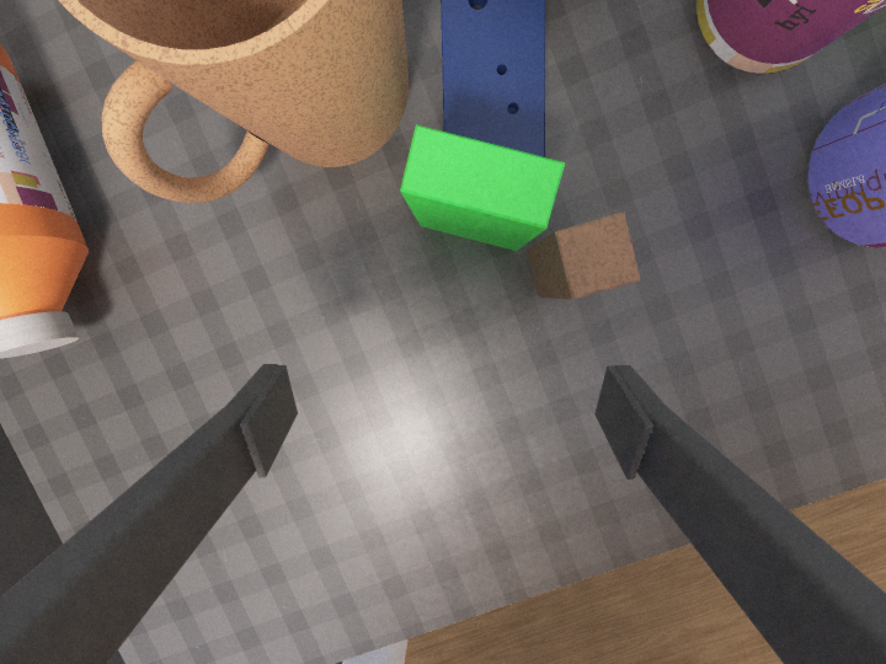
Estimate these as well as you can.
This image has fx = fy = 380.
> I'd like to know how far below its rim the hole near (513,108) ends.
0.5 centimeters
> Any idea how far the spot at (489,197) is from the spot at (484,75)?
9.2 centimeters
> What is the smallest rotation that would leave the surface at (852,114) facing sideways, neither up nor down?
1°
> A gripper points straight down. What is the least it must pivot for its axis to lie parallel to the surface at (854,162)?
0°
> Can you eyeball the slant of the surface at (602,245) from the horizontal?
0°
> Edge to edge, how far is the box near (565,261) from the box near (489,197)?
0.5 centimeters
